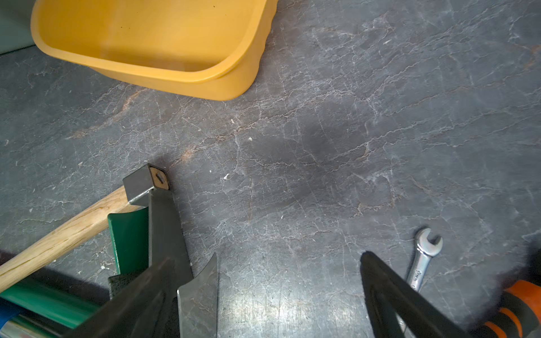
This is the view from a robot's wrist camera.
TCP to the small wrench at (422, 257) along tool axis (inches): 2
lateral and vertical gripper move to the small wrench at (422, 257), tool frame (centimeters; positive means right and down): [+14, +6]
